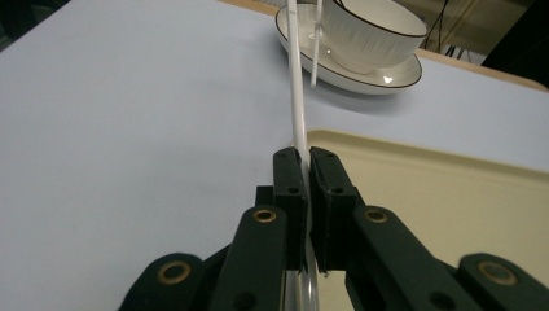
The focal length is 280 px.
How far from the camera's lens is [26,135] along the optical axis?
0.174 metres

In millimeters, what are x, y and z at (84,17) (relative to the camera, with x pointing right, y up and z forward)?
(-185, 135, 272)

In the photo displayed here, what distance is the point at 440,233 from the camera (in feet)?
0.686

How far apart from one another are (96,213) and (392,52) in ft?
0.929

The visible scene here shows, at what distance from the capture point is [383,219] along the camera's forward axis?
2.80 inches

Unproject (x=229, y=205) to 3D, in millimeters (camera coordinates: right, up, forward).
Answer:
(-29, -32, 181)

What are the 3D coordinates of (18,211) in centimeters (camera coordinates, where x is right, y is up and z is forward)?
(-13.3, -2.9, 14.5)

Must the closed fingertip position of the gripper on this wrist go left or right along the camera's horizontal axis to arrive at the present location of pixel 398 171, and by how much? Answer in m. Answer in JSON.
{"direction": "right", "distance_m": 0.096}

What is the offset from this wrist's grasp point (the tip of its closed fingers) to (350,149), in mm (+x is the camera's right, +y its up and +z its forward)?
(55, 13, 127)

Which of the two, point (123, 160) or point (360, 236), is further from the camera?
point (123, 160)

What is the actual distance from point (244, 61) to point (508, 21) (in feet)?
5.807

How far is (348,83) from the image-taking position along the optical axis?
27.3 centimetres

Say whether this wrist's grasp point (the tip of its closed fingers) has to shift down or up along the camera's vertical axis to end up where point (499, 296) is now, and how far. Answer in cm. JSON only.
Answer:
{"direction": "down", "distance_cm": 1.7}

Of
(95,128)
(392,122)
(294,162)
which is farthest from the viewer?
(392,122)

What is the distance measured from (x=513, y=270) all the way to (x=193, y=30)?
13.03 inches

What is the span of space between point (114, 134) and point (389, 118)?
25.5cm

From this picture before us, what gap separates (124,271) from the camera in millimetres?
140

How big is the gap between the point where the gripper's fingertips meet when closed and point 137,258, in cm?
9.9

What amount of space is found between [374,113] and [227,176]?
183 mm

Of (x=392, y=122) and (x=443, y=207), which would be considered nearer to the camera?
(x=443, y=207)

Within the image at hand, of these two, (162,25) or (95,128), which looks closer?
(95,128)

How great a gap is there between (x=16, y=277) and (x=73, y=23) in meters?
0.233

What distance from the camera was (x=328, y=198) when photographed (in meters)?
0.078

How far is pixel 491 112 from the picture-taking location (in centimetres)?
37.5

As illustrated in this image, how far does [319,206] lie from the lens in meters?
0.085

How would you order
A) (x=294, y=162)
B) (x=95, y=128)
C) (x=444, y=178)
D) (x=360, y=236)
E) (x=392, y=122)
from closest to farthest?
(x=360, y=236) → (x=294, y=162) → (x=95, y=128) → (x=444, y=178) → (x=392, y=122)

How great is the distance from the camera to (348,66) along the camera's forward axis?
0.313 metres
